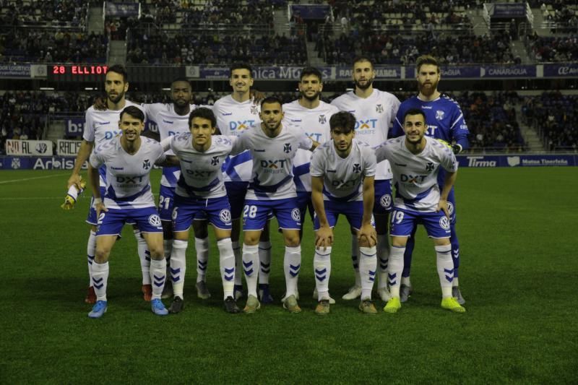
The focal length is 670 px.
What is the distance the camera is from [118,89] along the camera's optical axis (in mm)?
7227

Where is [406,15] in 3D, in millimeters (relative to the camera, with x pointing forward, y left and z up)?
(48875, -8526, 12855)

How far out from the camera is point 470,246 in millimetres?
11234

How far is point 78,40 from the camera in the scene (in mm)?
42375

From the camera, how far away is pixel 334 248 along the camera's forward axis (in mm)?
11312

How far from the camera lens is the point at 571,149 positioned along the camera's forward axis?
1490 inches

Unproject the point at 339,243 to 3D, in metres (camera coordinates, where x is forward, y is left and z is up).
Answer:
(12.00, -0.90, -0.90)

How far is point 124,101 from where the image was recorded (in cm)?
757

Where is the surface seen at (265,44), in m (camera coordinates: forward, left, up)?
(44.25, 1.54, 9.74)

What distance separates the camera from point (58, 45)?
41750 millimetres

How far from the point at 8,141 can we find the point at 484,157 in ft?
82.9

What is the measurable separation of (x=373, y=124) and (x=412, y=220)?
1.23 m

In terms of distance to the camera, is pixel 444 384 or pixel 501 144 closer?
pixel 444 384

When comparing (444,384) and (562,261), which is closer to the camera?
(444,384)

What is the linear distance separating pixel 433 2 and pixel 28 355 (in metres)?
49.0

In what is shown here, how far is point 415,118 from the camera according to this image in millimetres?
6738

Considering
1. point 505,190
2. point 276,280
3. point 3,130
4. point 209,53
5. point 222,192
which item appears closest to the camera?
point 222,192

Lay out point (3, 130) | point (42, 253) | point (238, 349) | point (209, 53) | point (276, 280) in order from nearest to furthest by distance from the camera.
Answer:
point (238, 349), point (276, 280), point (42, 253), point (3, 130), point (209, 53)

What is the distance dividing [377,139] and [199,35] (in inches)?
1537

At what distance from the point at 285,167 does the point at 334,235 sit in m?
6.07

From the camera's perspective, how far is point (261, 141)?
6.99 m

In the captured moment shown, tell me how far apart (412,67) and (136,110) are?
38052 mm

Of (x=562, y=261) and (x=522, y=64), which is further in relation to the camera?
(x=522, y=64)
